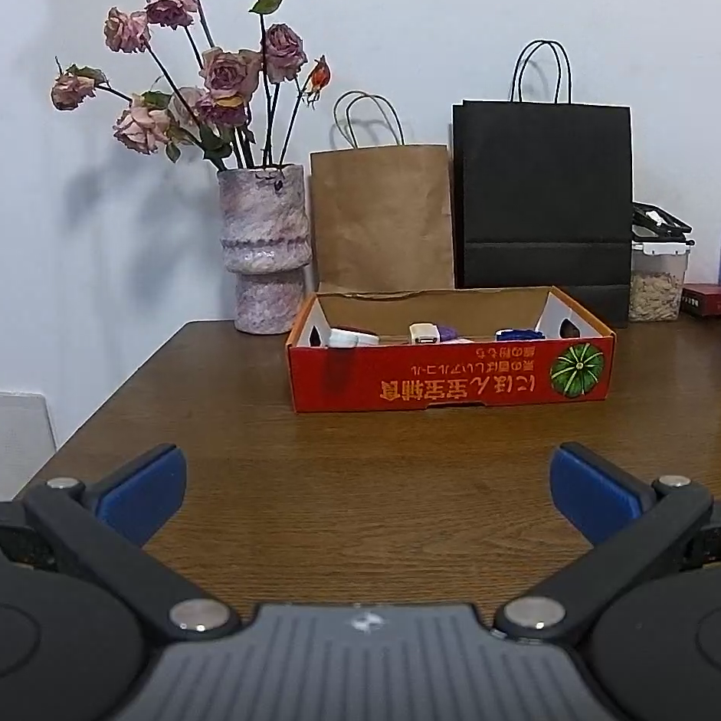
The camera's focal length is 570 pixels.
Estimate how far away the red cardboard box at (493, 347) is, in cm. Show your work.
True size ≈ 32.7 cm
Edges: (287, 353), (614, 344)
Size in the image = sqrt((614 - 287)^2 + (353 - 344)^2) = 327 px
Depth = focal length * true size / size in the image = 570 * 32.7 / 327 = 57.0 cm
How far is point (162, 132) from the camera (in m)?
0.68
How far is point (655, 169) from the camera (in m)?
0.86
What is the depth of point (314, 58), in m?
0.83
